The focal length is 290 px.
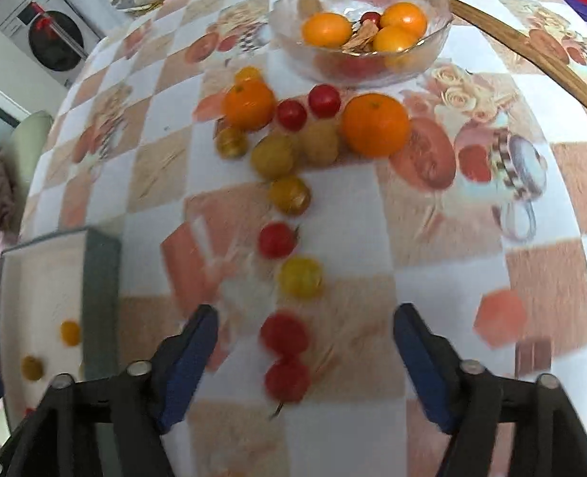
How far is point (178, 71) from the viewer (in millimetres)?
249

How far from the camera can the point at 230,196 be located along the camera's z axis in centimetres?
18.5

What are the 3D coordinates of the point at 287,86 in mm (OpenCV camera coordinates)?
(-5, -114, 200)

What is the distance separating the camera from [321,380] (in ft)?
0.456

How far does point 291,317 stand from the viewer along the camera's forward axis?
14.2 cm

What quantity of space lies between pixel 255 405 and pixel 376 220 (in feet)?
0.404

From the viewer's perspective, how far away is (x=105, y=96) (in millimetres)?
287

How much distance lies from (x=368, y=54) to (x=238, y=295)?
0.504 ft

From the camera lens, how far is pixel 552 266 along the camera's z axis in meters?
0.117

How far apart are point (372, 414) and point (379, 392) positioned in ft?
0.042

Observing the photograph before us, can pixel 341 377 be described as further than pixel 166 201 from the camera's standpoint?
No

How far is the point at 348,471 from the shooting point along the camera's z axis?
119 millimetres

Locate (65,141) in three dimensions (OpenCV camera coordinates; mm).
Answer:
(-305, -126, 286)

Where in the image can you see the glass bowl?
(435,29)

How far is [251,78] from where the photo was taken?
18.7cm

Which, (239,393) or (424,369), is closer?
(424,369)

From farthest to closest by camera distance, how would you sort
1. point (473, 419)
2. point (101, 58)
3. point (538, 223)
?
point (101, 58)
point (538, 223)
point (473, 419)

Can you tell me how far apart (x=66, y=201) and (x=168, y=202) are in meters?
0.165

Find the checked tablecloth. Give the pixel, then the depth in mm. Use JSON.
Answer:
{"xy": [454, 289], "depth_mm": 133}
